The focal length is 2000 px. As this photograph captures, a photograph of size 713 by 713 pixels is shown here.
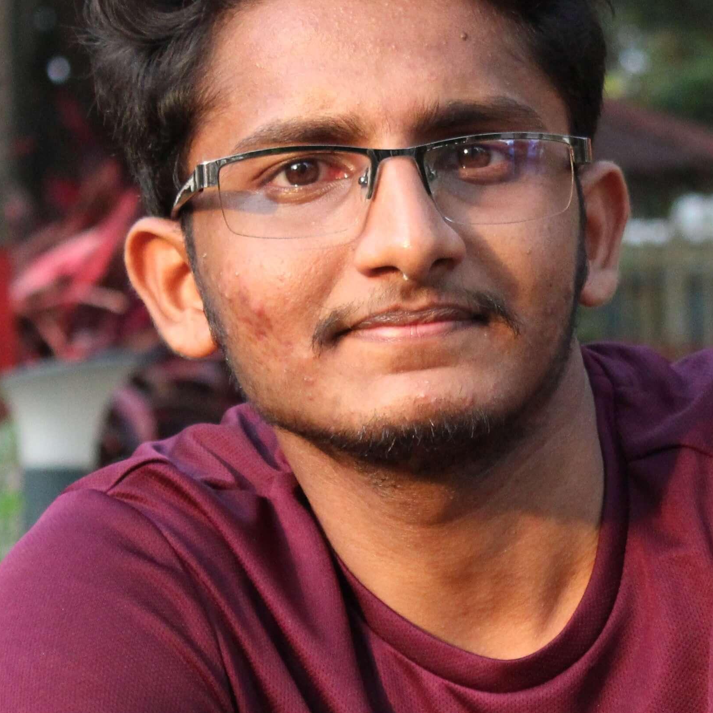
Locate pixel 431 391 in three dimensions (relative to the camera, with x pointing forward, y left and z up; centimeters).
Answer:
(202, -8, -4)

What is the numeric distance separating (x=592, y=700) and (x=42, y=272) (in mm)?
6326

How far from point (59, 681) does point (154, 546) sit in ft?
0.66

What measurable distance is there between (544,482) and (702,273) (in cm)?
1676

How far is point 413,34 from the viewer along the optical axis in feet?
7.00

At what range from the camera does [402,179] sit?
6.72 ft

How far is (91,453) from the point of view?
4.83 meters

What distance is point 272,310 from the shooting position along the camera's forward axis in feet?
6.90

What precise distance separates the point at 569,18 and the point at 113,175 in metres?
7.15

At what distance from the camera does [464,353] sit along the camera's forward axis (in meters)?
2.03

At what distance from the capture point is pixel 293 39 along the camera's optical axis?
7.05 feet

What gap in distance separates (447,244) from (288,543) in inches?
14.9

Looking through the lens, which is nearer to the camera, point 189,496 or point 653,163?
point 189,496

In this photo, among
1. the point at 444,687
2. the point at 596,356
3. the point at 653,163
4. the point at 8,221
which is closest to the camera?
the point at 444,687

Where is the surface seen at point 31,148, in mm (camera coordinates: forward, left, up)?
(12239, 1945, 1246)

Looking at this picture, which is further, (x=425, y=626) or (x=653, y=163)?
(x=653, y=163)

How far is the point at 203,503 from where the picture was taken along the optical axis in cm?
215

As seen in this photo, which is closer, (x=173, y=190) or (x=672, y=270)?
(x=173, y=190)

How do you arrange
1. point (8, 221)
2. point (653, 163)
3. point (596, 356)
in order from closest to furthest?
point (596, 356), point (8, 221), point (653, 163)

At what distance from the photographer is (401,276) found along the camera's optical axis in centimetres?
202

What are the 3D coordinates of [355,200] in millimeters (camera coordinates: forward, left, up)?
(2071, 0, 160)

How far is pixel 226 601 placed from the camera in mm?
2029

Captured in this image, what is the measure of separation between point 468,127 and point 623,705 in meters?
0.62
